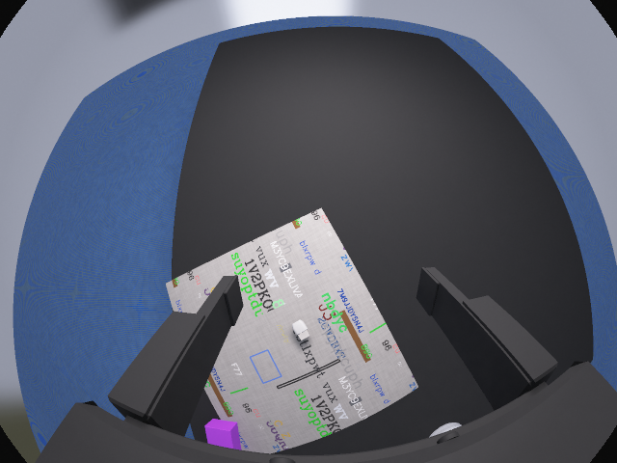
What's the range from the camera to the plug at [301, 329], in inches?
12.5 inches

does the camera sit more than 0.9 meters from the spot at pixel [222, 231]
no

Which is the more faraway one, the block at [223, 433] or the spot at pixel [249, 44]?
the spot at pixel [249, 44]

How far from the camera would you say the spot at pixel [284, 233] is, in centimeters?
39.1 centimeters

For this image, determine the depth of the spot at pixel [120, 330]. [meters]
1.099 meters

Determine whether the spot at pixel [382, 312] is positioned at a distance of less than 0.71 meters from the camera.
yes

